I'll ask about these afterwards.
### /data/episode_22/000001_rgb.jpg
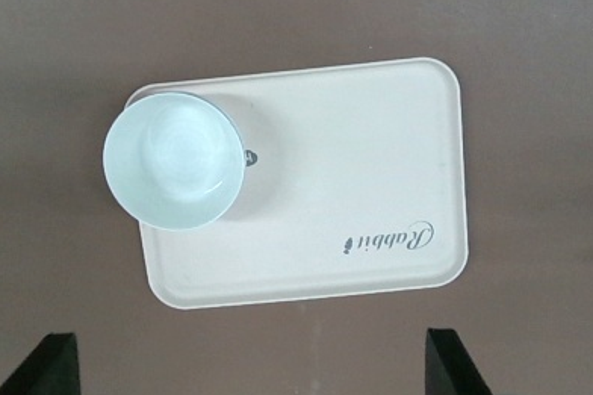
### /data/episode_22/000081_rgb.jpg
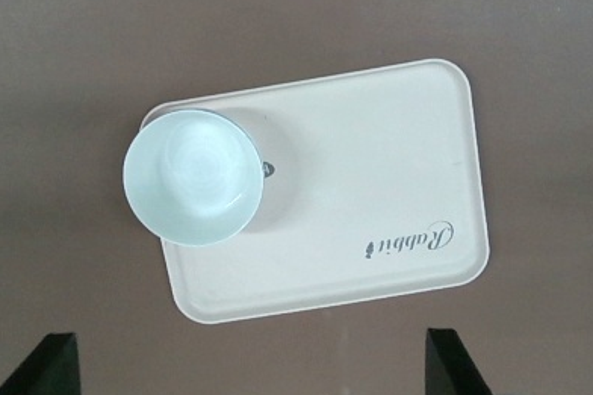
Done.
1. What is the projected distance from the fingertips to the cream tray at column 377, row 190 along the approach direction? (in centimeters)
Approx. 38.6cm.
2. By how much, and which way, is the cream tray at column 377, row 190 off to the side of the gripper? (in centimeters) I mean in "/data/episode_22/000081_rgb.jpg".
Probably 9.0cm to the right.
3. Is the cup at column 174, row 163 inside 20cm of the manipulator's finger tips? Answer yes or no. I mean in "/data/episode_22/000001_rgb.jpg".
no
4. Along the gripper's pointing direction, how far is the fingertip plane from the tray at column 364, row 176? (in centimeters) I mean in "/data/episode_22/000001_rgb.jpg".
Looks like 38.2cm.
